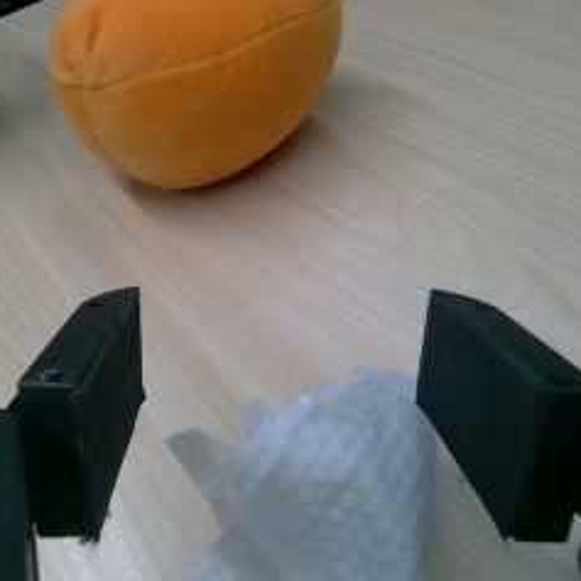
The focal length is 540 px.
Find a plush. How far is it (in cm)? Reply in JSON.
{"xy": [192, 72], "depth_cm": 20.8}
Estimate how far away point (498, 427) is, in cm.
7.3
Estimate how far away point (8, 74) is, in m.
0.42
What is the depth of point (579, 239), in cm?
20.8
